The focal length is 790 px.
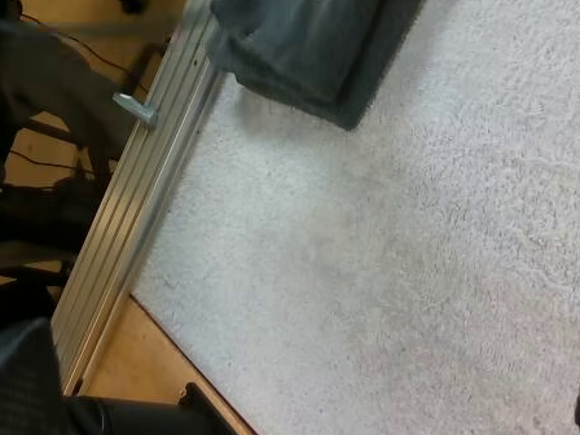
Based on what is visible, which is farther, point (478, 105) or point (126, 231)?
point (126, 231)

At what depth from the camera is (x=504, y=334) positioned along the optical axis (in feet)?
1.27

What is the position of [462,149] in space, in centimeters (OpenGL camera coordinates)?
(9.5, 3.7, -43.4)

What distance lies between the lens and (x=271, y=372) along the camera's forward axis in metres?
0.50

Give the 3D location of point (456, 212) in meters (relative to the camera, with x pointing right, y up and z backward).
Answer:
(0.089, 0.002, -0.426)

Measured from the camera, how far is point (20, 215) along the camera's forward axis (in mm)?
1575

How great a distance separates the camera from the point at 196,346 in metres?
0.57

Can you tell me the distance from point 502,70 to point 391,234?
10.9 cm

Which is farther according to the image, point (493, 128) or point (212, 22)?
point (212, 22)

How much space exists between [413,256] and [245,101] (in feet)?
0.71

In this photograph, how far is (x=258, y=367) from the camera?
513mm

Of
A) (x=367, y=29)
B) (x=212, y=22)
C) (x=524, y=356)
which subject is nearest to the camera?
(x=524, y=356)

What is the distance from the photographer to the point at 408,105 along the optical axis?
0.47 meters

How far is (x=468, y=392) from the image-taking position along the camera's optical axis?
1.296ft

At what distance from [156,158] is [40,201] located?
1043 mm

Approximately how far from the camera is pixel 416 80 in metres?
0.47

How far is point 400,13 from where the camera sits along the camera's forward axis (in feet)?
1.61

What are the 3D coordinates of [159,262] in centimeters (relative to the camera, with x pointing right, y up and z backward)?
(-10.4, -3.6, -62.9)

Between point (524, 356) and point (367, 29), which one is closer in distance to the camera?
point (524, 356)

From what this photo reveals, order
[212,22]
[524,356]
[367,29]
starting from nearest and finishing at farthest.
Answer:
[524,356]
[367,29]
[212,22]

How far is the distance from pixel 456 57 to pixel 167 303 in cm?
29.0

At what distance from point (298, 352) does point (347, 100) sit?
16.2 centimetres

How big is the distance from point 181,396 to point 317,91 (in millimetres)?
236
